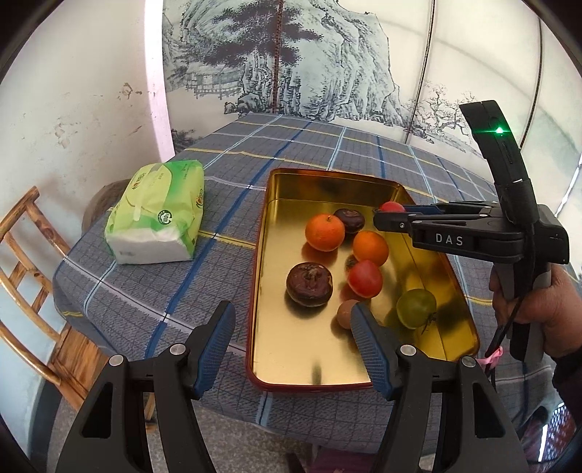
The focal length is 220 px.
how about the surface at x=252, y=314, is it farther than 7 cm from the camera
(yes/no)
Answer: yes
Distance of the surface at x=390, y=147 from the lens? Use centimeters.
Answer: 52.6
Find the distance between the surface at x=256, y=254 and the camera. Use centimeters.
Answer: 16.3
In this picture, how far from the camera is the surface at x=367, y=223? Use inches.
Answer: 10.9
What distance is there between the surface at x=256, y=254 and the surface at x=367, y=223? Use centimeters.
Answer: 17.3
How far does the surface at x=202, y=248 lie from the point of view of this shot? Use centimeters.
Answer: 22.9
